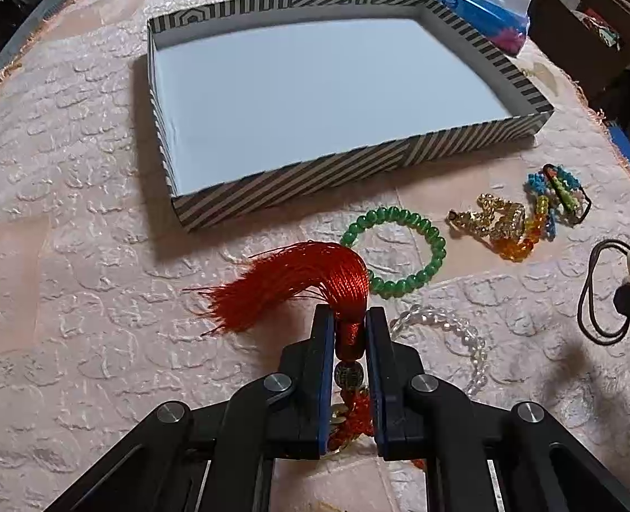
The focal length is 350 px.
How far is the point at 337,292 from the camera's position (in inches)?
4.74

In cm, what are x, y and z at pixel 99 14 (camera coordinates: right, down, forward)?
(-29.6, -30.7, 30.6)

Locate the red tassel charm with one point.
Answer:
[296, 287]

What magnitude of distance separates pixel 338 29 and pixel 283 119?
6.28 inches

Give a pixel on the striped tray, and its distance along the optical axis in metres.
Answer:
[296,181], 0.195 metres

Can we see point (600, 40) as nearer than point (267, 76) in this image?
No

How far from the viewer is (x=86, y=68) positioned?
25.6cm

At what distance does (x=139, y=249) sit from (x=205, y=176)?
63mm

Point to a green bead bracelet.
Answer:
[397,251]

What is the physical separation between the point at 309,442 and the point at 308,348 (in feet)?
0.110

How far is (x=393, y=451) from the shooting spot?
0.064 metres

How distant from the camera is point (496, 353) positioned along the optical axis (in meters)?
0.185

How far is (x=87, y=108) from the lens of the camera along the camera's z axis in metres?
0.234

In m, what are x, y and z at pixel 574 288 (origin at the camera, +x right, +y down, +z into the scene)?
(0.197, 0.028, 0.210)

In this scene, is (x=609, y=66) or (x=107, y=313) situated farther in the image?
(x=609, y=66)

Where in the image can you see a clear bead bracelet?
(450, 338)

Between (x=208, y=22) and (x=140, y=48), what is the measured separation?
0.250ft

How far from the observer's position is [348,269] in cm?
12.7

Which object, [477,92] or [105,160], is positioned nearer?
[105,160]

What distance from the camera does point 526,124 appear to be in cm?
24.7

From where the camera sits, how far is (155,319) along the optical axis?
0.573 feet
